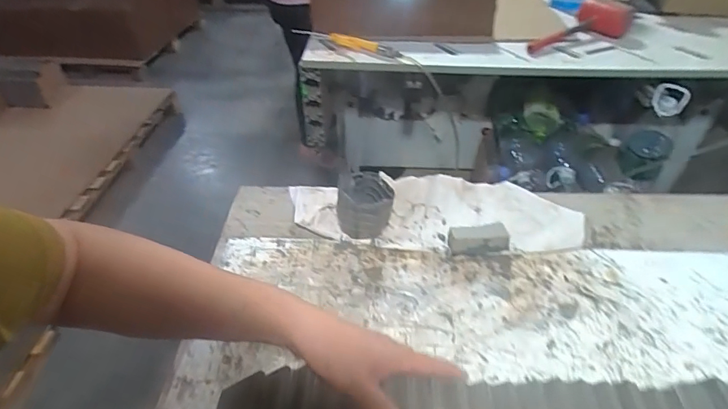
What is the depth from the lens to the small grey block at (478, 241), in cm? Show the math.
Edges: (447, 243), (509, 236)
Real size parallel to the image plane ≈ 7.7 cm
Size in pixels = sqrt((509 - 447)^2 + (243 - 236)^2) = 62 px
Focal length ≈ 430 px
Depth = focal length * real size / size in pixels = 430 * 7.7 / 62 = 53.4 cm
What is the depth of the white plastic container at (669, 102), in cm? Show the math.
Edges: (650, 100), (690, 99)
Real size parallel to the image plane ≈ 9.3 cm
Size in pixels = sqrt((690 - 650)^2 + (100 - 99)^2) = 40 px
Depth = focal length * real size / size in pixels = 430 * 9.3 / 40 = 100.0 cm
